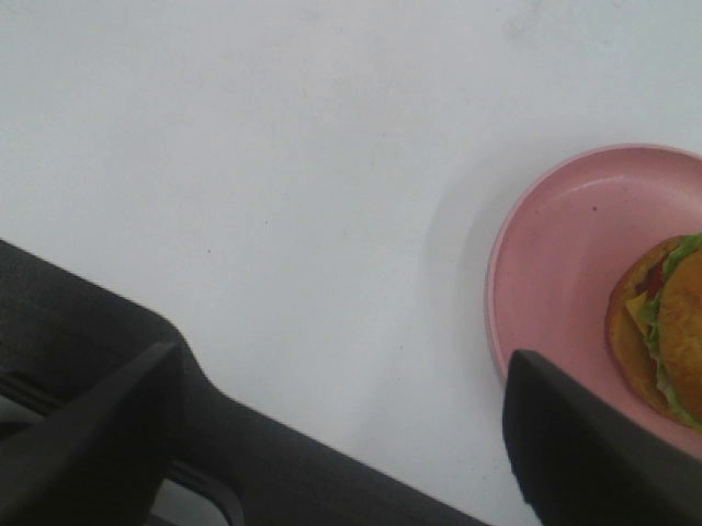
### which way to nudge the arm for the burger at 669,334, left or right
right

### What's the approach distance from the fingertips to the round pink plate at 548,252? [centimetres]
20.6

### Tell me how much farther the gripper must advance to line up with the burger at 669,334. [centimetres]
12.4

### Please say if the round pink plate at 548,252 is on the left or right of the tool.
right

